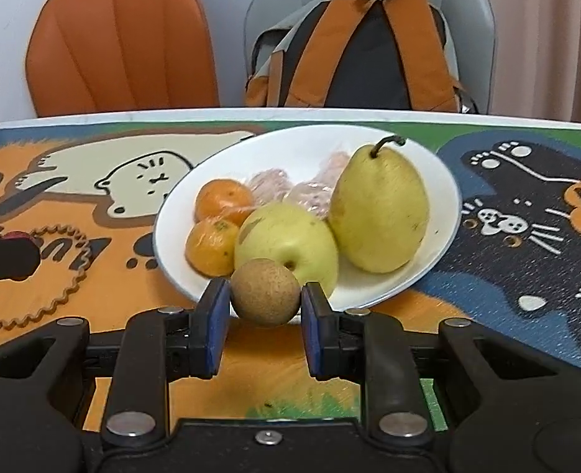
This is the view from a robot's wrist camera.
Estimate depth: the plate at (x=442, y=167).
About 31.2 cm.
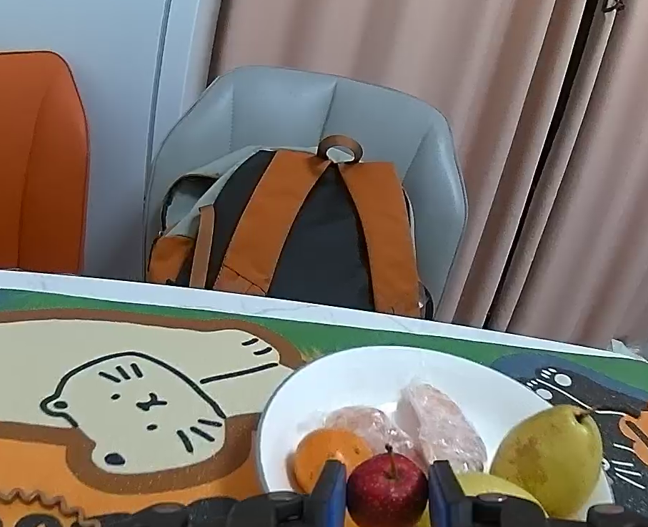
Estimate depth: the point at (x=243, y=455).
About 29.9 cm.
